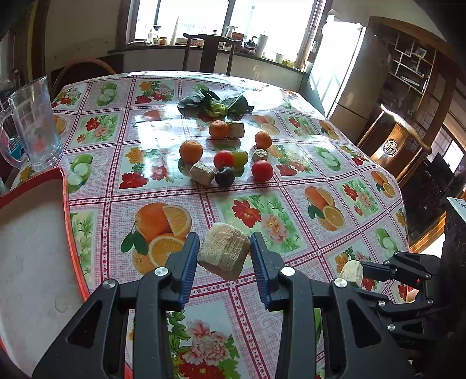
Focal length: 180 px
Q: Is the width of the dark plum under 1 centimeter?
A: Nope
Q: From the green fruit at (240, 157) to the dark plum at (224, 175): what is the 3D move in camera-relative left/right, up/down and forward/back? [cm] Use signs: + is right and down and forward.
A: -2, +3, -3
